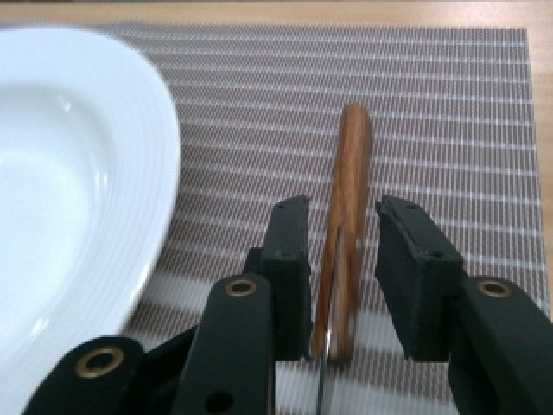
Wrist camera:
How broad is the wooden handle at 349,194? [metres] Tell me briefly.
The wooden handle at 349,194: about 0.011 m.
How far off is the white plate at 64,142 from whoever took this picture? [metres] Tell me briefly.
The camera is 0.170 m from the white plate at 64,142.
